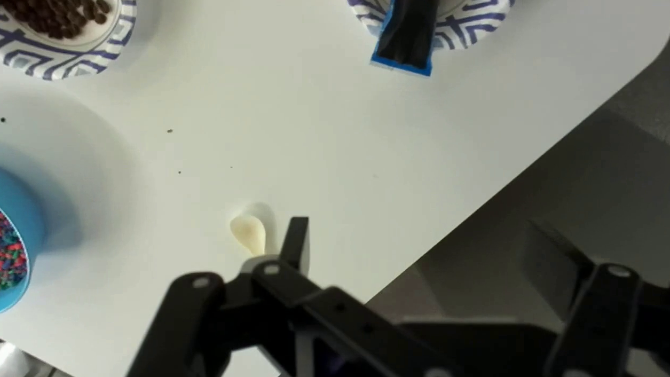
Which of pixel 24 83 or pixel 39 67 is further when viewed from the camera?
pixel 24 83

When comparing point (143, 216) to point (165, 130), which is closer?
point (165, 130)

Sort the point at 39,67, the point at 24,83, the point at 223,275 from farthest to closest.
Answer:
the point at 223,275 → the point at 24,83 → the point at 39,67

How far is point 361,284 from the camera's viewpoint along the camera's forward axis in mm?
454

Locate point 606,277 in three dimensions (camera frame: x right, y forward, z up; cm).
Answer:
(7.7, 11.0, -2.5)

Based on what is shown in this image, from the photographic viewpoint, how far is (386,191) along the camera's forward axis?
0.405 m

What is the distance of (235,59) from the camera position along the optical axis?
352 mm

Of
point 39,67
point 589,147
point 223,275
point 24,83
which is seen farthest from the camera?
point 589,147

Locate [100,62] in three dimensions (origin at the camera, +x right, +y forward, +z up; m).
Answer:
(-0.191, 0.321, 0.103)

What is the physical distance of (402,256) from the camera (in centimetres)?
43.8

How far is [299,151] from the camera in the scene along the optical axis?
38.8 centimetres

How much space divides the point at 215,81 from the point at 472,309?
0.453m

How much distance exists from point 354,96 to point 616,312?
0.991ft

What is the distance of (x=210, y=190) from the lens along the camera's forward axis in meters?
0.406

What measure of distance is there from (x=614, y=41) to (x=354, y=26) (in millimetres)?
228

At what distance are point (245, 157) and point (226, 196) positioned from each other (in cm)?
4.9

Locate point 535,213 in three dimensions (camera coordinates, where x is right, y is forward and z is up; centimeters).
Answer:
(29.8, 58.0, -3.7)

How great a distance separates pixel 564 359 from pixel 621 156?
24.88 inches

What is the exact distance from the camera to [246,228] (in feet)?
1.369

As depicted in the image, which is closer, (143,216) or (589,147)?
(143,216)

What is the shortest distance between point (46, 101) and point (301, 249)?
36.6 cm

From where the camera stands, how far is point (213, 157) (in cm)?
39.2

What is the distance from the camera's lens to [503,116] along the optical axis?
37.1cm
